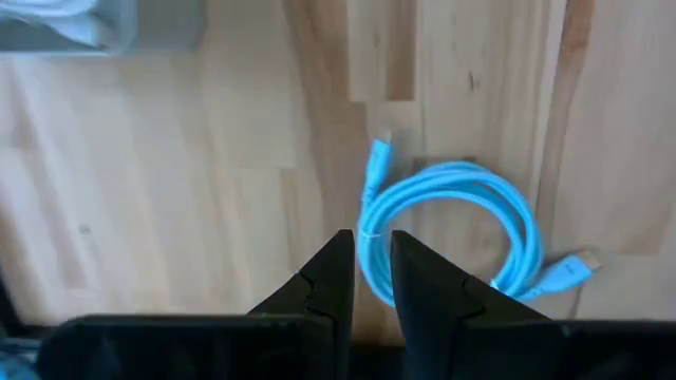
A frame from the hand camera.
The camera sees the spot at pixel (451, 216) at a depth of 26.3 centimeters.
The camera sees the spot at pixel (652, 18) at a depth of 20.6 centimeters.
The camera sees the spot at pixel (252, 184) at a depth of 27.7 centimeters.
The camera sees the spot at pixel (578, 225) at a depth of 25.2 centimeters.
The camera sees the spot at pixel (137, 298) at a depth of 33.3 centimeters.
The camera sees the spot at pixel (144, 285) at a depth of 32.7 centimeters.
